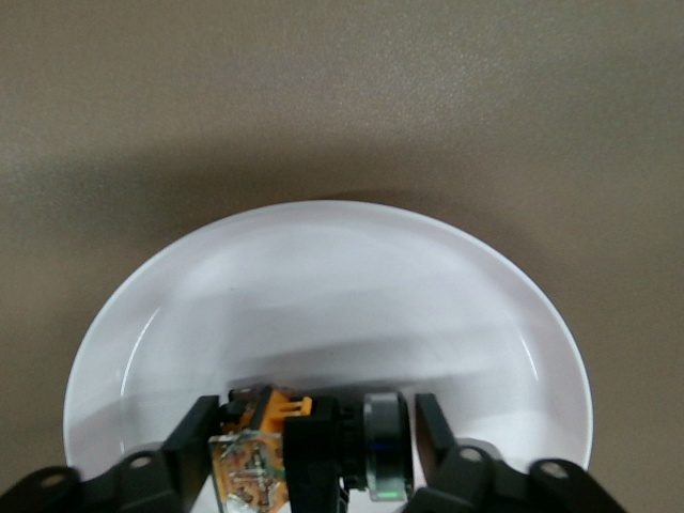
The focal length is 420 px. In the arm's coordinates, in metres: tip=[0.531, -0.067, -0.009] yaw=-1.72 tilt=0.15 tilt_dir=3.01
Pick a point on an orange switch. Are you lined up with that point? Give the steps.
Orange switch: at (279, 439)
Going straight down, the gripper lands at: (317, 408)
Error right in the image ~ -0.011 m
Error up in the image ~ 0.006 m (measured parallel to the ground, though from here the point appears below the landing spot)
Image right, in the arm's axes = (cos(yaw), sin(yaw)) = (cos(-1.72), sin(-1.72)) = (-0.149, -0.989)
Image up, in the arm's axes = (-sin(yaw), cos(yaw)) = (0.989, -0.149)
Move = error right * image right + error up * image up = -0.011 * (-0.149, -0.989) + 0.006 * (0.989, -0.149) = (0.008, 0.010) m
Goal = tip + move = (0.531, -0.067) + (0.008, 0.010) = (0.539, -0.057) m
Length of the move = sqrt(0.008**2 + 0.010**2) = 0.013 m
Lined up (within 0.02 m)? 0.013 < 0.02, so yes
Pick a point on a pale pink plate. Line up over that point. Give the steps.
Pale pink plate: at (322, 288)
Going straight down, the gripper lands at: (317, 408)
Error right in the image ~ 0.003 m
Error up in the image ~ 0.052 m
Image right, in the arm's axes = (cos(yaw), sin(yaw)) = (cos(-1.72), sin(-1.72)) = (-0.149, -0.989)
Image up, in the arm's axes = (-sin(yaw), cos(yaw)) = (0.989, -0.149)
Move = error right * image right + error up * image up = 0.003 * (-0.149, -0.989) + 0.052 * (0.989, -0.149) = (0.051, -0.011) m
Goal = tip + move = (0.531, -0.067) + (0.051, -0.011) = (0.582, -0.078) m
Length of the move = sqrt(0.051**2 + (-0.011)**2) = 0.052 m
Lined up to begin with (within 0.02 m)? 0.052 >= 0.02, so no
